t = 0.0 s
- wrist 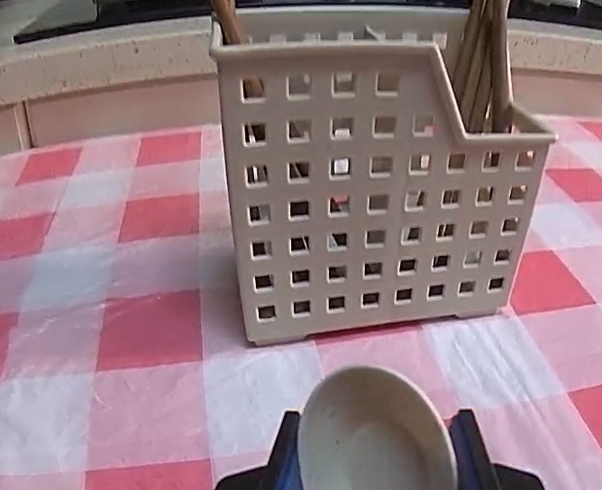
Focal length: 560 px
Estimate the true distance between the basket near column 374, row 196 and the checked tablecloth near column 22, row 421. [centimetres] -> 19.6 cm or so.
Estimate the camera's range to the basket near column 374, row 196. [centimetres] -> 23.7 cm from the camera.
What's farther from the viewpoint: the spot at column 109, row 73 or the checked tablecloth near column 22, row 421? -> That's the spot at column 109, row 73.
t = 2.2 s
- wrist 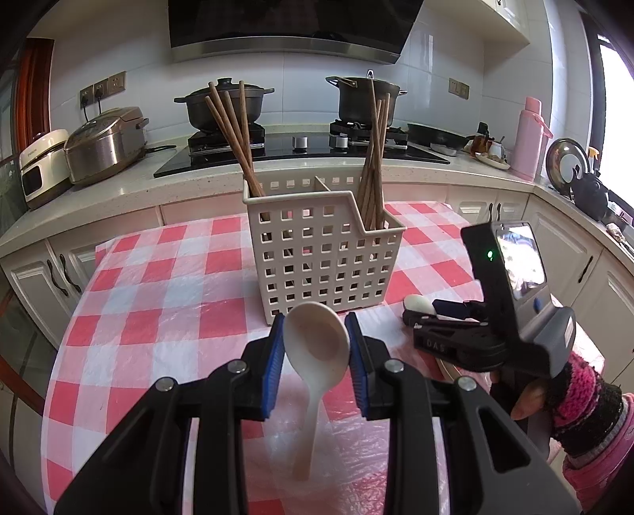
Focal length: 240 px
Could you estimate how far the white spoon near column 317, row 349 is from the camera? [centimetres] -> Approximately 11.1 cm.
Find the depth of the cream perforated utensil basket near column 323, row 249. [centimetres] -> 21.9 cm.
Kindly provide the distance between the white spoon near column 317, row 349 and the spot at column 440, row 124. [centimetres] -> Estimated: 142.9 cm.
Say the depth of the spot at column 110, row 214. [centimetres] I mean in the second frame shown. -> It's 36.7 cm away.
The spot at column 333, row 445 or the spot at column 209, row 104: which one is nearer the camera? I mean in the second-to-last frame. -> The spot at column 333, row 445, it seems.
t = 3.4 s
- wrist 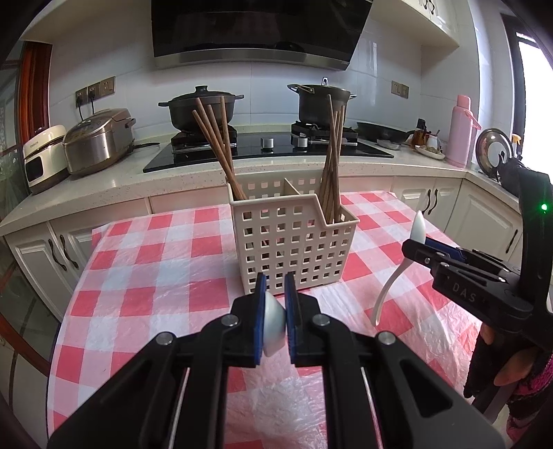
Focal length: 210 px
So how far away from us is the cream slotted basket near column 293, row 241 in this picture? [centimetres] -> The cream slotted basket near column 293, row 241 sits about 23.4 cm away.
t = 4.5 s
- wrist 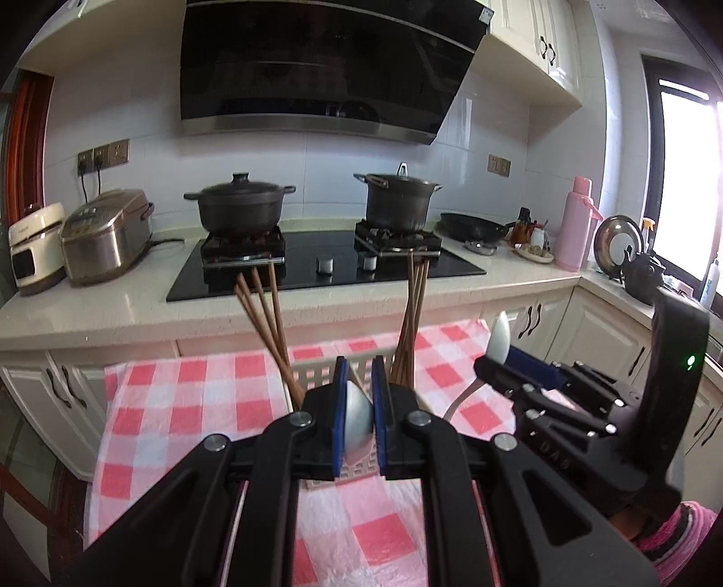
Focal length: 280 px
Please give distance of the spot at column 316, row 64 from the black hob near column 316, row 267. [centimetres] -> approx 61.4 cm
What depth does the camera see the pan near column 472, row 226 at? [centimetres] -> Roughly 101.8 cm.
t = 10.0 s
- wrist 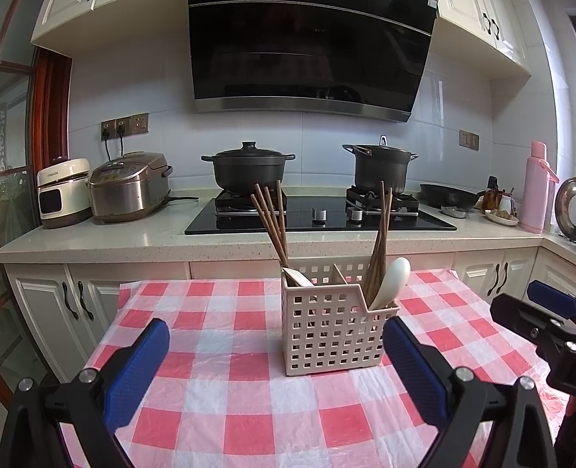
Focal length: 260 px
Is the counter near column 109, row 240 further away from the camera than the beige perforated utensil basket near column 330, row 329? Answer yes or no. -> Yes
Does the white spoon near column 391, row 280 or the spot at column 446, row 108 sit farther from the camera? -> The spot at column 446, row 108 is further.
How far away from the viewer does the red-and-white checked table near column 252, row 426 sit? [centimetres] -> I'd say 24.0 cm.
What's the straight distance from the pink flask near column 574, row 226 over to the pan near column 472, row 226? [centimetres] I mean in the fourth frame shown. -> Roughly 44.0 cm.
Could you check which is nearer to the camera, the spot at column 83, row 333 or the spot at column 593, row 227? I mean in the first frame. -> That's the spot at column 83, row 333.
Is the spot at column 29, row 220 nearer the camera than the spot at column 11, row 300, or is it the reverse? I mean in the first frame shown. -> The spot at column 11, row 300 is closest.
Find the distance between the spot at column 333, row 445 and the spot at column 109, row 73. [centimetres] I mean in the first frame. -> Roughly 43.1 cm in a straight line.
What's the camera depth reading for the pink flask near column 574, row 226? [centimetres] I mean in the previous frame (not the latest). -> 83.8 cm or so.
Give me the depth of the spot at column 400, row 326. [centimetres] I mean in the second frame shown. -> Close to 26.2 cm.
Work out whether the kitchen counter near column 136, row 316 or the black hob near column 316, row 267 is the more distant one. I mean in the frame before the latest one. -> The black hob is more distant.
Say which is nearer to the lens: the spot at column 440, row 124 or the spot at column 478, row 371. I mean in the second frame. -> It looks like the spot at column 478, row 371 is nearer.
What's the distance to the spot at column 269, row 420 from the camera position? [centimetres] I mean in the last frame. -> About 24.9 cm from the camera.
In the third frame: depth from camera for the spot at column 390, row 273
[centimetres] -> 31.4 cm from the camera.
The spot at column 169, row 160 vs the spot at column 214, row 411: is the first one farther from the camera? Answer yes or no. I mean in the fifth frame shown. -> Yes
